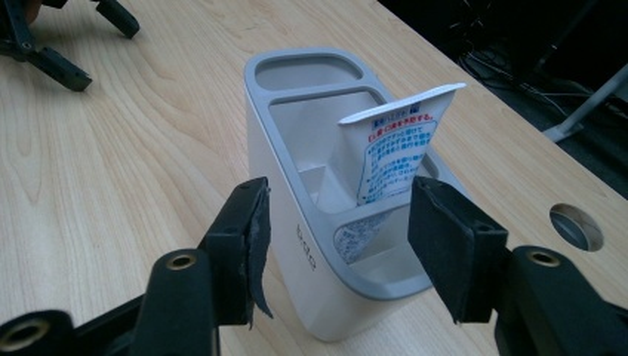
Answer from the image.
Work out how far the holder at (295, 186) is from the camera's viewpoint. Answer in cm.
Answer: 13.9 centimetres
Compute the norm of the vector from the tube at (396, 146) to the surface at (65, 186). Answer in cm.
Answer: 24.8 centimetres
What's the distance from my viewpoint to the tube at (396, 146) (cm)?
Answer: 13.8 centimetres
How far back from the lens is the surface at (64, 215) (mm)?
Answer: 229 millimetres
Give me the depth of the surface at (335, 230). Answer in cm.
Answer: 13.1 centimetres
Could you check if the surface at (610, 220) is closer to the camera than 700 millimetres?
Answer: yep
